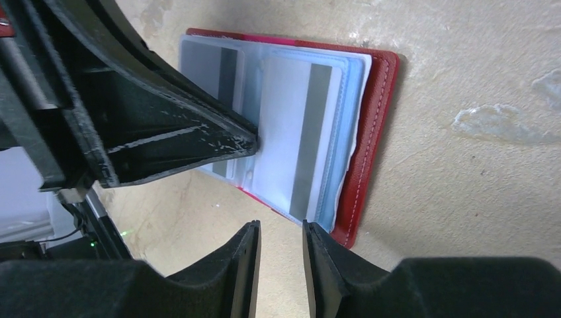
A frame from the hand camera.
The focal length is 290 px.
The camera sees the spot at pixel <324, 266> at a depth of 0.084 m.
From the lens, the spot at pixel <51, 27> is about 0.113 m away.
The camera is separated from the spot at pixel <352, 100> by 0.132 m.
